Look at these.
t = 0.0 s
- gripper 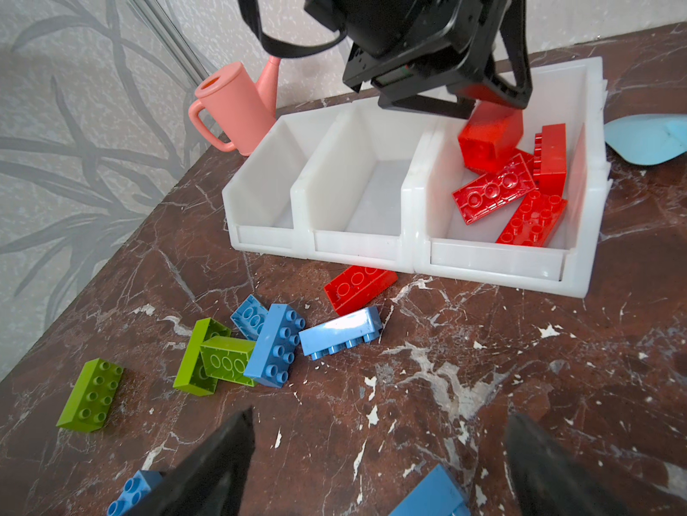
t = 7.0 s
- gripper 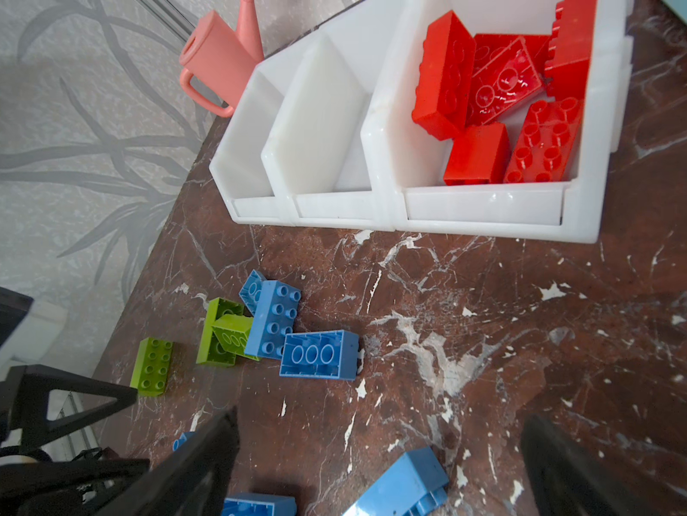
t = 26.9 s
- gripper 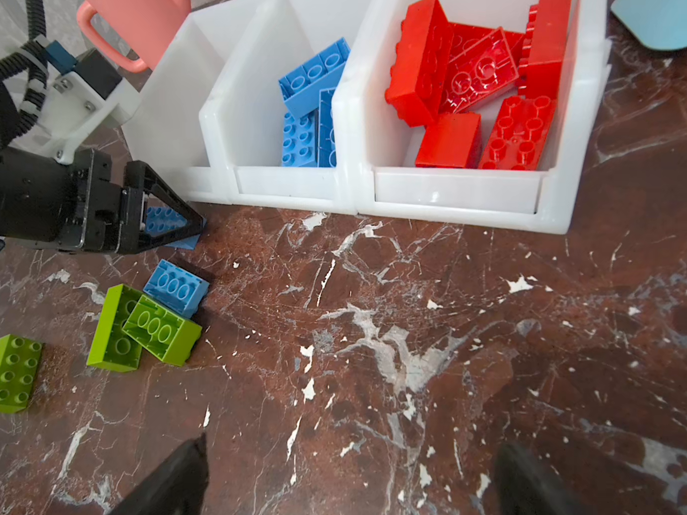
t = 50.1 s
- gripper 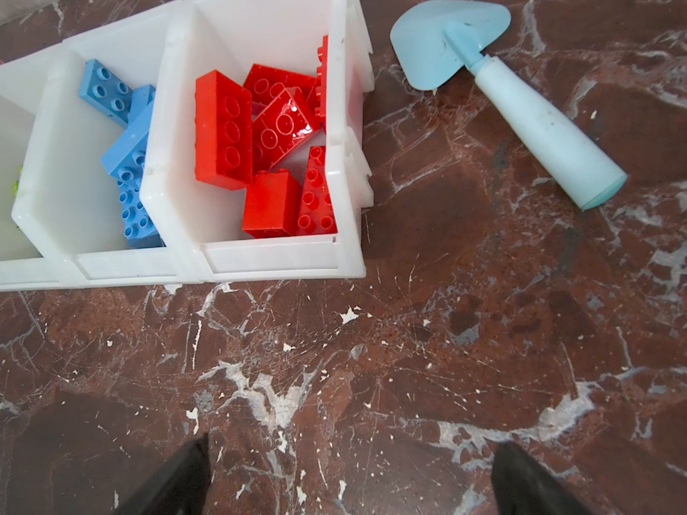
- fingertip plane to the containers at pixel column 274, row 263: 0.131 metres
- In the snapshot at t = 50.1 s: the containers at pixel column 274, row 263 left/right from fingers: 0.043 metres left
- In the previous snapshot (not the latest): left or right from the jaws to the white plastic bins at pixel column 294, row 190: left
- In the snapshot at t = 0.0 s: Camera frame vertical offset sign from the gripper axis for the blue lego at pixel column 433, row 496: down
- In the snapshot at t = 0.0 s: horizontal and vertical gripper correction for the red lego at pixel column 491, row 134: 0.102 metres right, 0.066 metres up
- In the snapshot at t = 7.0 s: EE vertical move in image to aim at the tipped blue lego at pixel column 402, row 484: down
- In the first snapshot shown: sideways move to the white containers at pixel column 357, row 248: 0.014 metres left
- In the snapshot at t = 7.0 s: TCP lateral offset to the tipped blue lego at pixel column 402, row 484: 0.016 metres right
